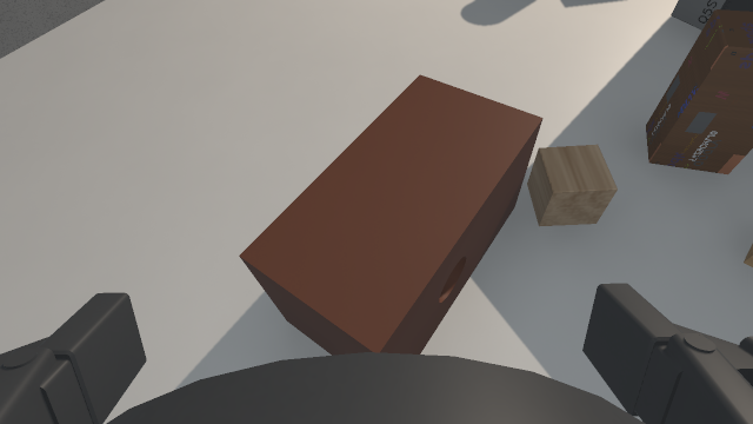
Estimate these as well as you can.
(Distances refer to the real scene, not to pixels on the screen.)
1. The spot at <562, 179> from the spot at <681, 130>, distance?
~7 cm
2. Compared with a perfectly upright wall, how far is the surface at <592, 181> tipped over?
~90 degrees
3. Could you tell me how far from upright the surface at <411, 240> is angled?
~90 degrees
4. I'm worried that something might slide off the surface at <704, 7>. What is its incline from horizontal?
~90 degrees
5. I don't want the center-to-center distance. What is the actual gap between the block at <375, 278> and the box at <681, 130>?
~8 cm
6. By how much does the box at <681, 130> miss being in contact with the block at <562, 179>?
~4 cm
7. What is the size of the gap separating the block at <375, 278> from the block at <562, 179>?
~1 cm
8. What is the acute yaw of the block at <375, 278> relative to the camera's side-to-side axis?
~54 degrees
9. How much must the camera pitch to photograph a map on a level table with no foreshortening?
~36 degrees
